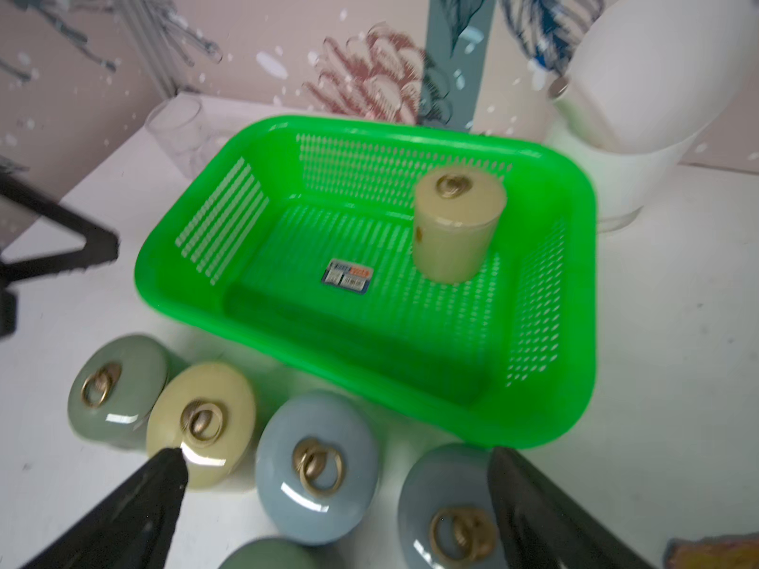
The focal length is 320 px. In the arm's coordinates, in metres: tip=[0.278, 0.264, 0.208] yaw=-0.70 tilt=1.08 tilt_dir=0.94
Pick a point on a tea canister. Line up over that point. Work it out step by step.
Tea canister: pixel (318, 453)
Spot straight below the gripper: (357, 492)
Gap right in the picture ≈ -0.023 m
Gap up in the picture ≈ 0.018 m
Picture right, in the arm's axes = (cos(yaw), sin(yaw)) = (cos(-0.70), sin(-0.70)) = (0.765, -0.644)
Picture up, in the arm's axes = (-sin(yaw), cos(yaw)) = (0.644, 0.765)
Move = gap right * picture right + gap up * picture up = -0.023 * (0.765, -0.644) + 0.018 * (0.644, 0.765) = (-0.006, 0.029) m
Target = tip + move = (0.278, 0.264) + (-0.006, 0.029) = (0.272, 0.293) m
Length of the move = sqrt((-0.006)^2 + 0.029^2) = 0.030 m
Lined up before moving (within 0.02 m)? 0.030 >= 0.02, so no
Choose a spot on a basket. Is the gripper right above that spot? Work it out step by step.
Basket: pixel (476, 356)
Spot straight below the gripper: (357, 492)
Gap right in the picture ≈ 0.111 m
Gap up in the picture ≈ 0.109 m
Picture right, in the arm's axes = (cos(yaw), sin(yaw)) = (cos(-0.70), sin(-0.70)) = (0.765, -0.644)
Picture up, in the arm's axes = (-sin(yaw), cos(yaw)) = (0.644, 0.765)
Move = gap right * picture right + gap up * picture up = 0.111 * (0.765, -0.644) + 0.109 * (0.644, 0.765) = (0.155, 0.012) m
Target = tip + move = (0.278, 0.264) + (0.155, 0.012) = (0.433, 0.276) m
Length of the move = sqrt(0.155^2 + 0.012^2) = 0.155 m
Lined up (within 0.02 m)? 0.155 >= 0.02, so no
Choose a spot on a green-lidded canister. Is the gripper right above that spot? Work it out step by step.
Green-lidded canister: pixel (119, 384)
Spot straight below the gripper: (357, 492)
Gap right in the picture ≈ -0.178 m
Gap up in the picture ≈ 0.063 m
Picture right, in the arm's axes = (cos(yaw), sin(yaw)) = (cos(-0.70), sin(-0.70)) = (0.765, -0.644)
Picture up, in the arm's axes = (-sin(yaw), cos(yaw)) = (0.644, 0.765)
Move = gap right * picture right + gap up * picture up = -0.178 * (0.765, -0.644) + 0.063 * (0.644, 0.765) = (-0.096, 0.163) m
Target = tip + move = (0.278, 0.264) + (-0.096, 0.163) = (0.182, 0.427) m
Length of the move = sqrt((-0.096)^2 + 0.163^2) = 0.189 m
Lined up (within 0.02 m)? 0.189 >= 0.02, so no
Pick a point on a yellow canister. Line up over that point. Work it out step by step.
Yellow canister: pixel (460, 196)
Spot straight below the gripper: (357, 492)
Gap right in the picture ≈ 0.099 m
Gap up in the picture ≈ 0.210 m
Picture right, in the arm's axes = (cos(yaw), sin(yaw)) = (cos(-0.70), sin(-0.70)) = (0.765, -0.644)
Picture up, in the arm's axes = (-sin(yaw), cos(yaw)) = (0.644, 0.765)
Move = gap right * picture right + gap up * picture up = 0.099 * (0.765, -0.644) + 0.210 * (0.644, 0.765) = (0.211, 0.097) m
Target = tip + move = (0.278, 0.264) + (0.211, 0.097) = (0.489, 0.361) m
Length of the move = sqrt(0.211^2 + 0.097^2) = 0.232 m
Lined up before moving (within 0.02 m)? 0.232 >= 0.02, so no
